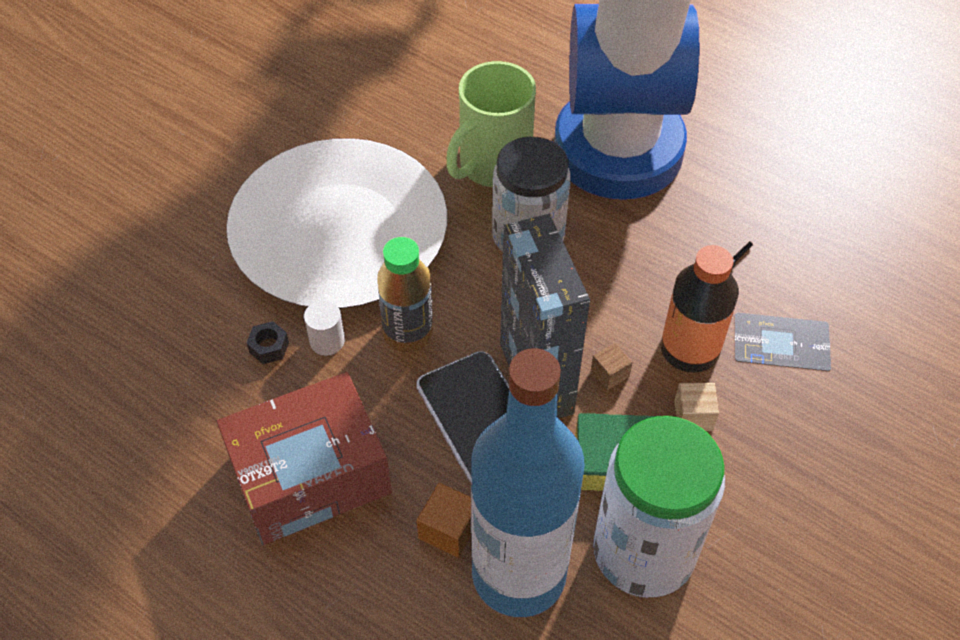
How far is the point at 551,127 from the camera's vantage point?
1.21m

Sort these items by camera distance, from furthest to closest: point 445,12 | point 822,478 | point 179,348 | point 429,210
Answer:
point 445,12, point 429,210, point 179,348, point 822,478

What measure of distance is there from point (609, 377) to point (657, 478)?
0.21 metres

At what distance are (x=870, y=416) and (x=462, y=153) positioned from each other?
18.20 inches

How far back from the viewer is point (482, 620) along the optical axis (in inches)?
35.58

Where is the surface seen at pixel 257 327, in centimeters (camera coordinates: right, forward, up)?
(-20.1, 104.3, -0.7)

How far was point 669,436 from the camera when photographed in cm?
82.4

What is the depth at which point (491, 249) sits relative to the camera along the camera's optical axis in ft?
3.66

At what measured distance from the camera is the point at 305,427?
929 millimetres

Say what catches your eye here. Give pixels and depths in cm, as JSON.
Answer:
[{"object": "bottle", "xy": [404, 296], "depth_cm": 98.0}, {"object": "plate", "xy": [332, 219], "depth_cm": 113.3}]

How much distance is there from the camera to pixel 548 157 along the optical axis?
3.418 feet

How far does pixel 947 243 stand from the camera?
112.3cm

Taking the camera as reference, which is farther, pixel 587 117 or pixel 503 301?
pixel 587 117

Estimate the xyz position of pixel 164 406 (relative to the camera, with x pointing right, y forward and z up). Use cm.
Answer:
(-27.7, 101.5, -7.6)

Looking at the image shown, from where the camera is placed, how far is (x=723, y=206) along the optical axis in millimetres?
1149

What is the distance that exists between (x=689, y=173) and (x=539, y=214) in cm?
21.1

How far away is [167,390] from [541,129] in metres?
0.47

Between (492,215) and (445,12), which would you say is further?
(445,12)
